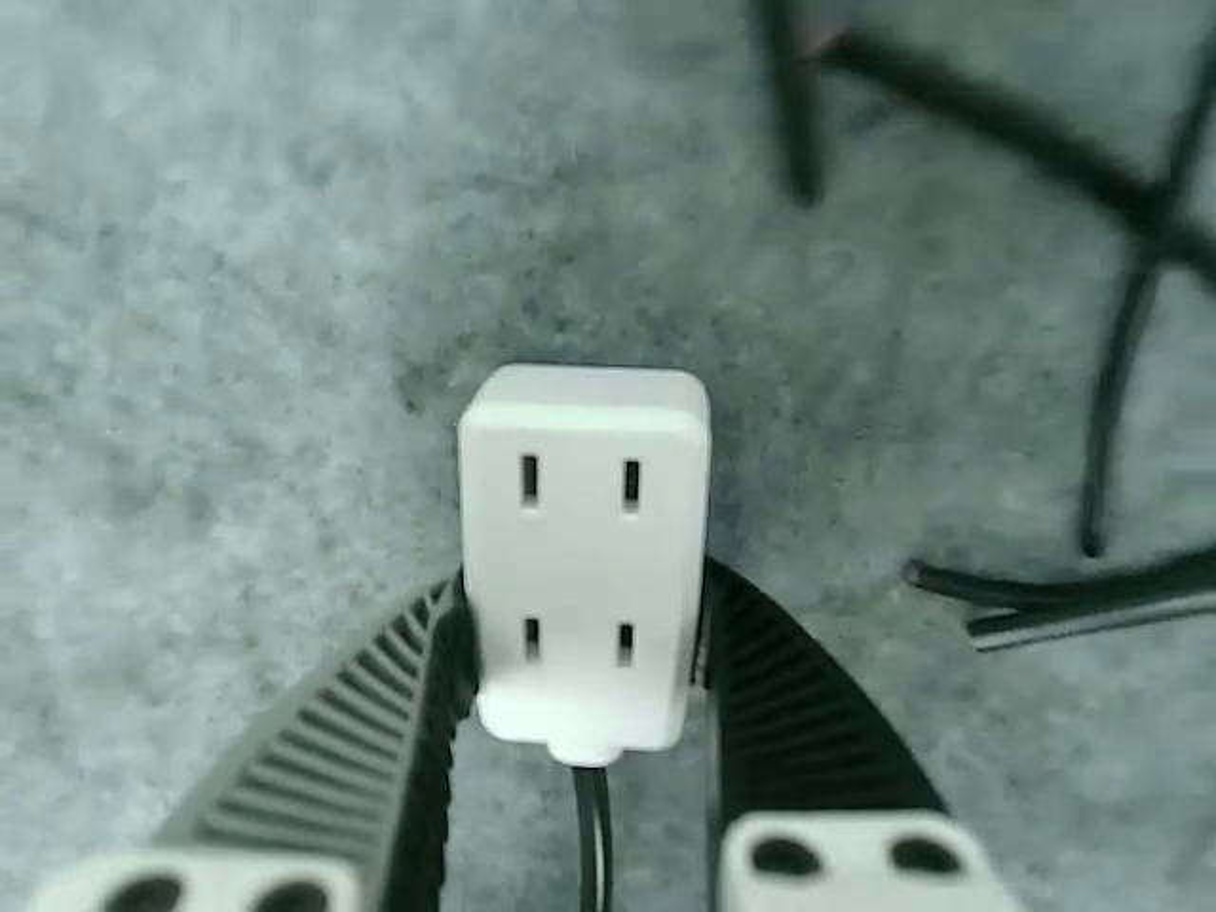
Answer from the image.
(1) gripper aperture needed for the plug located at x=584, y=460?
Solution: roughly 1.2 inches
(2) How long is the plug located at x=584, y=460 please?
Solution: roughly 2.2 inches
(3) Guess how far the plug located at x=584, y=460 is from the lens.
Solution: roughly 4.0 inches
